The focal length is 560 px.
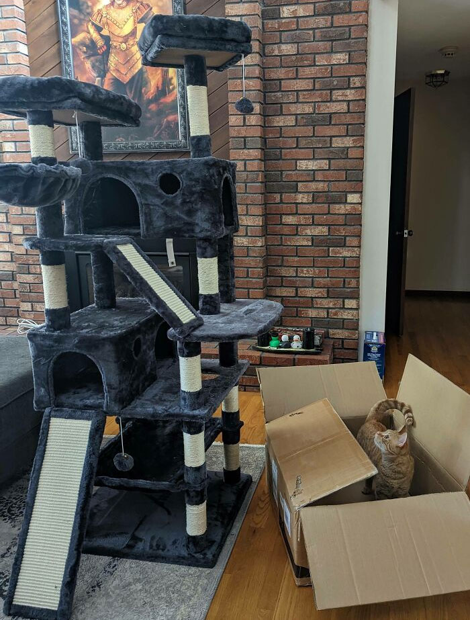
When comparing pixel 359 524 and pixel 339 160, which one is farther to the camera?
pixel 339 160

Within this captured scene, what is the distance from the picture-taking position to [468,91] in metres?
5.48

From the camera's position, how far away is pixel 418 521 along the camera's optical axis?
5.22 feet

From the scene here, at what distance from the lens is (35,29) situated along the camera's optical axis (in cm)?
339

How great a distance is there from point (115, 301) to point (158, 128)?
1592 millimetres

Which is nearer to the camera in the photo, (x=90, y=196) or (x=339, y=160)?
(x=90, y=196)

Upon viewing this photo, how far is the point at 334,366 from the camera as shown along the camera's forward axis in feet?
7.66

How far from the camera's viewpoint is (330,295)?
11.3 ft

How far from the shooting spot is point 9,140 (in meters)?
3.52

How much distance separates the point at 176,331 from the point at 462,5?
2717 mm

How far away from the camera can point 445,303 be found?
5602mm

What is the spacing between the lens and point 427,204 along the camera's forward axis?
5773 millimetres

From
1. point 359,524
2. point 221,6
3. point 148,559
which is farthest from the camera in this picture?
point 221,6

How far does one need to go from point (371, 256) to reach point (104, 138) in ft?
5.85

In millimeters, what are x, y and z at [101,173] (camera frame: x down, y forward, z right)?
(-464, 1892, -456)

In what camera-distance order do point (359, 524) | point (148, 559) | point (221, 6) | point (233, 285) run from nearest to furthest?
1. point (359, 524)
2. point (148, 559)
3. point (233, 285)
4. point (221, 6)

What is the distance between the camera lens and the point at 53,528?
174 cm

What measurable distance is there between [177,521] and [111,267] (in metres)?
0.97

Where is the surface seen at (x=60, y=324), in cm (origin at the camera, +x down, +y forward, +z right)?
(5, 181, -57)

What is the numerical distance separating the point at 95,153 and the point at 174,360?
34.2 inches

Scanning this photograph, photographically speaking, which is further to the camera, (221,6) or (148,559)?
(221,6)

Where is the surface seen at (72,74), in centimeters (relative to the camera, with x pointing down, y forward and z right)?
(-143, 339, -99)

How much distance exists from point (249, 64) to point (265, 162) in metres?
0.55
